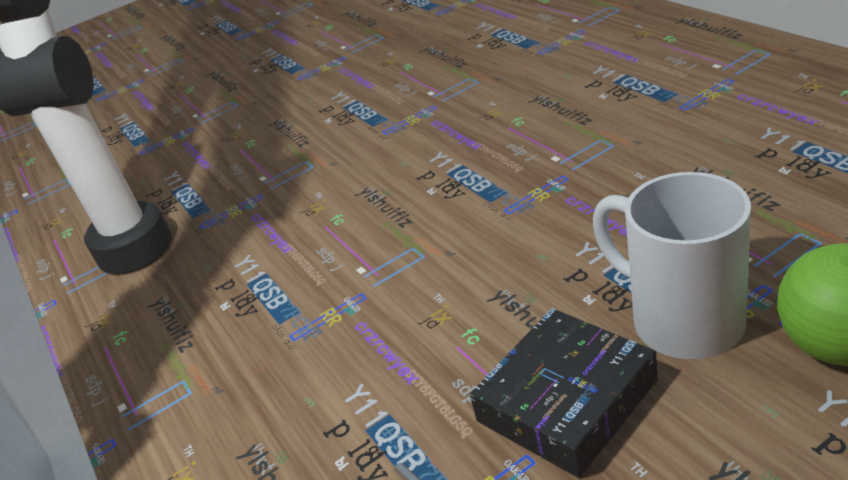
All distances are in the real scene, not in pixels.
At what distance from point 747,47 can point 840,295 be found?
1.420ft

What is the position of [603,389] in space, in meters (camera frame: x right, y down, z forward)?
(0.105, 0.087, 0.470)

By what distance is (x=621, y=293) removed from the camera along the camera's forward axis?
56.8cm

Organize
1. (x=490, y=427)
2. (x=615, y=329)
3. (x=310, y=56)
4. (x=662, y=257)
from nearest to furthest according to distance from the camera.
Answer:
(x=662, y=257)
(x=490, y=427)
(x=615, y=329)
(x=310, y=56)

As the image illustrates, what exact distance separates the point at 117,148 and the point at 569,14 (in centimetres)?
55.0

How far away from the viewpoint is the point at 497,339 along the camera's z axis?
55.9 cm

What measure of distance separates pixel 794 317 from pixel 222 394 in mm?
379

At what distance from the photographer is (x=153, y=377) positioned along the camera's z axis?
60.4cm

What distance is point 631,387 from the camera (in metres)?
0.474

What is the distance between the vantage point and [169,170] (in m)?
0.860

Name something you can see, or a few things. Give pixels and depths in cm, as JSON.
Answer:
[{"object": "box", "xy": [565, 390], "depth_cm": 47.5}]

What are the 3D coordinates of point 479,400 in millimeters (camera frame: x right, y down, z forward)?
(33, 97, 486)

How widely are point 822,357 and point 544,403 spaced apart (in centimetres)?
16.1

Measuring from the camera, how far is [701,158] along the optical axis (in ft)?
2.210

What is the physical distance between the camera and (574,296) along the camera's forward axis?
576 mm

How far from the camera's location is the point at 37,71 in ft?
2.006

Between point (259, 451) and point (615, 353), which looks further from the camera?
point (259, 451)
